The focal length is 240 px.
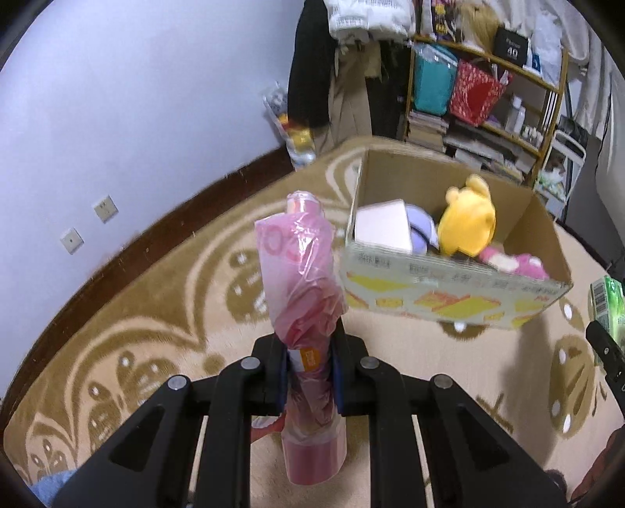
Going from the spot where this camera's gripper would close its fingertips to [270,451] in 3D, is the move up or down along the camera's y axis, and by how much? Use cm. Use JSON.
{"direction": "down", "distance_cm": 14.1}

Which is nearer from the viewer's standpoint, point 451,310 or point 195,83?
point 451,310

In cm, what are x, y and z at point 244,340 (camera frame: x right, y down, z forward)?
(-6.7, 8.9, 23.4)

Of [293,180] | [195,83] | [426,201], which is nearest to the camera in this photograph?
[426,201]

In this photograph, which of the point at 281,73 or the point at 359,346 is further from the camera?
the point at 281,73

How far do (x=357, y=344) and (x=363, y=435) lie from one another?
15.4cm

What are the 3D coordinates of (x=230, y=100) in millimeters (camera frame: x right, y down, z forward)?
(-353, -695, 879)

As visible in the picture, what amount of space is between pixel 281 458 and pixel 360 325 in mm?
158

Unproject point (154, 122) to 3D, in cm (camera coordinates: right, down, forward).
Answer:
(-60.8, -52.0, 69.3)

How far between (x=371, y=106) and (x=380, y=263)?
3.526ft

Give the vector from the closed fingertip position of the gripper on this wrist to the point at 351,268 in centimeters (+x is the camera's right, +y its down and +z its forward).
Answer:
(3.5, -2.4, 6.2)

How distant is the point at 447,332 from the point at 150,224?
3.751ft

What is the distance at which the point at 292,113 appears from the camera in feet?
3.135

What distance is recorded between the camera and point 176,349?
0.237 metres

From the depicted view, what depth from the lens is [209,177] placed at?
3.455ft

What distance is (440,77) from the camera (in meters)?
0.663

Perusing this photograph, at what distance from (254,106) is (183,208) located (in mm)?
597

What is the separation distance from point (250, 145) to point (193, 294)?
1047 mm

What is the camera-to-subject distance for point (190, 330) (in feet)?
0.836

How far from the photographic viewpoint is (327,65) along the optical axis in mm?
771

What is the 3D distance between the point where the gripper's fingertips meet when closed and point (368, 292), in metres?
0.105

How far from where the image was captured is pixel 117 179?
696mm

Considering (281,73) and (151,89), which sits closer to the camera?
(151,89)

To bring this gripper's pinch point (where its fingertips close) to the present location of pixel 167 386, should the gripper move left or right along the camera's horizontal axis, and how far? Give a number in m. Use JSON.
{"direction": "left", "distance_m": 0.047}

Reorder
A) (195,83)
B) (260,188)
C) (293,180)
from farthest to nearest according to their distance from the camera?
(260,188) > (195,83) > (293,180)

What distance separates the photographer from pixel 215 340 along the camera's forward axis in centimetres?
24.1

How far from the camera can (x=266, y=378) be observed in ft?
0.245
